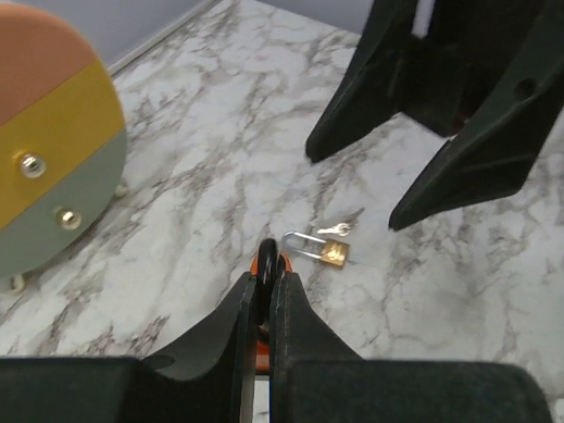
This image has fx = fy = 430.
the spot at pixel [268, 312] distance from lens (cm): 11.5
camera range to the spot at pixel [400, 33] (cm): 22.8
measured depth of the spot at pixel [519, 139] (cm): 20.6
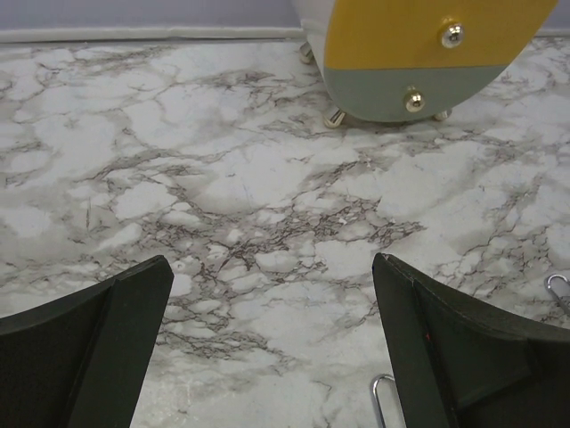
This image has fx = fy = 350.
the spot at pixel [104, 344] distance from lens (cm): 9.4
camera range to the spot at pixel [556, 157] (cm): 45.7
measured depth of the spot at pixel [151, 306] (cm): 12.7
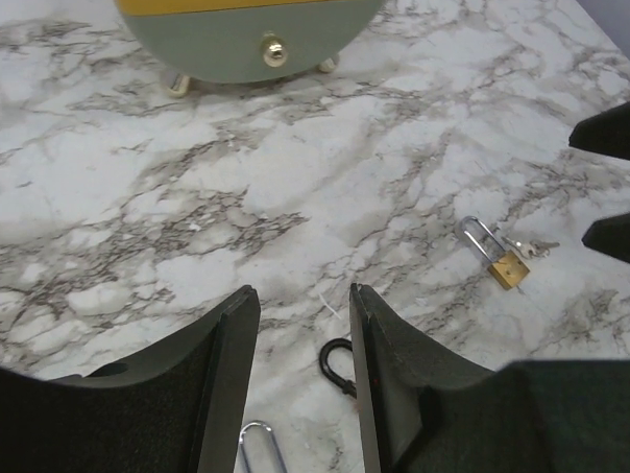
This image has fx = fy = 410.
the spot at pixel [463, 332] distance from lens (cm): 33.0
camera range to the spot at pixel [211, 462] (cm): 8.4
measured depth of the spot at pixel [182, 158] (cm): 34.5
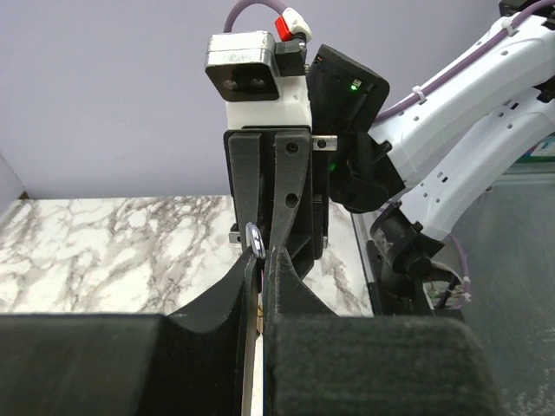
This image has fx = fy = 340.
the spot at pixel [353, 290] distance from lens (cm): 54.2
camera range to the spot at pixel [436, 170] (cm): 42.6
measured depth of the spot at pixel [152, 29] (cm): 56.9
